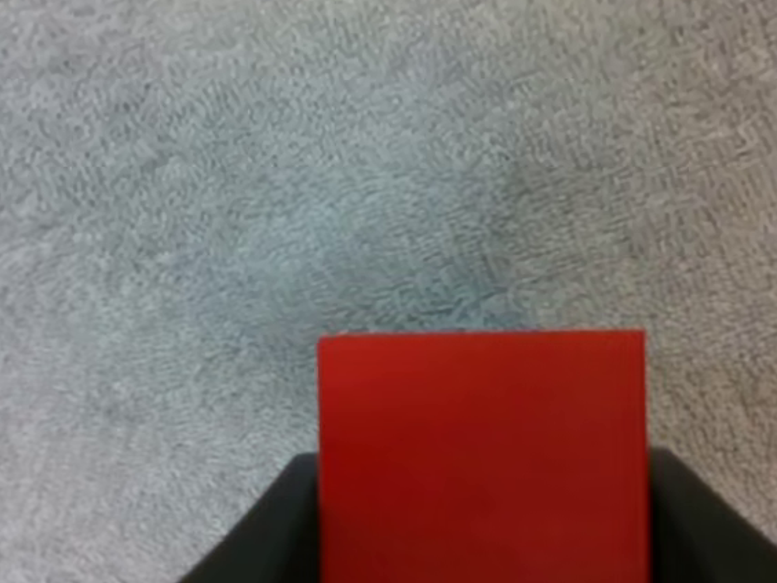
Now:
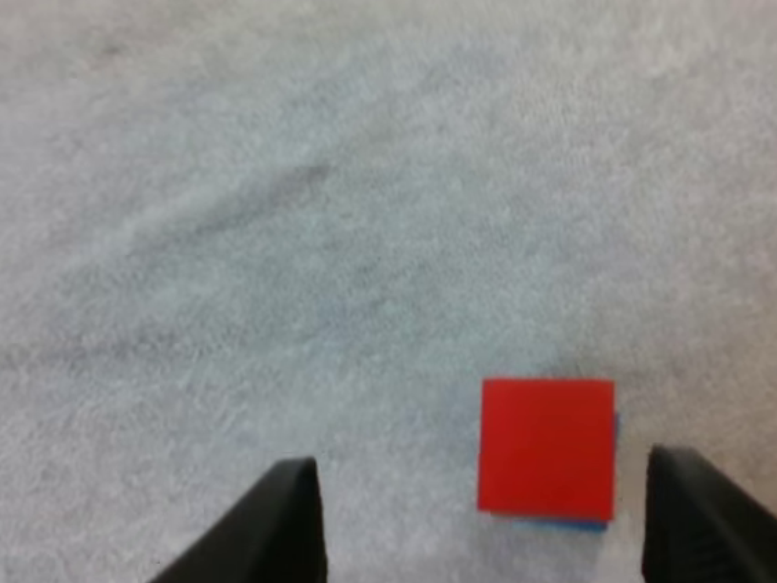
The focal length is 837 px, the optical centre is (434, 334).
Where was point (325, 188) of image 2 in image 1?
out of view
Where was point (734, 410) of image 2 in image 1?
[720, 302]
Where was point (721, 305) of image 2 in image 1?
[699, 139]
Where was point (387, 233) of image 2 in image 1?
[156, 42]
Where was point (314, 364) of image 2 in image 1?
[63, 274]
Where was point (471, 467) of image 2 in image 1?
hidden
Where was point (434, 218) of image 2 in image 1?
[233, 11]
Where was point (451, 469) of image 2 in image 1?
[303, 423]
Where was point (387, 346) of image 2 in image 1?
[181, 237]
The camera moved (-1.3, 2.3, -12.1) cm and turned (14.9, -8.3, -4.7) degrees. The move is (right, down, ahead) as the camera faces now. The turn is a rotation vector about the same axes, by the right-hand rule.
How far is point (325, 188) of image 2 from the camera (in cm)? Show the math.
Match in image 1: out of view, so can't triangulate
Estimated depth ≈ 35.7 cm
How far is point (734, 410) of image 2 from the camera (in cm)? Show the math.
Match in image 1: (720, 302)
Lens distortion: small
Corrected for the turn = (720, 302) rotated by (-14.9, 8.3, 4.7) degrees = (867, 560)
Disparity in y = 560 - 410 = 150 px
Pixels from centre = 560 - 334 = 226 px
Depth = (focal length · move down - pixels from centre · move ahead) / disparity = (837 · 2.3 - 226 · (-12.1)) / 150 = (1925.1 - (-2734.6)) / 150 = 4659.7 / 150 = 31.1 cm
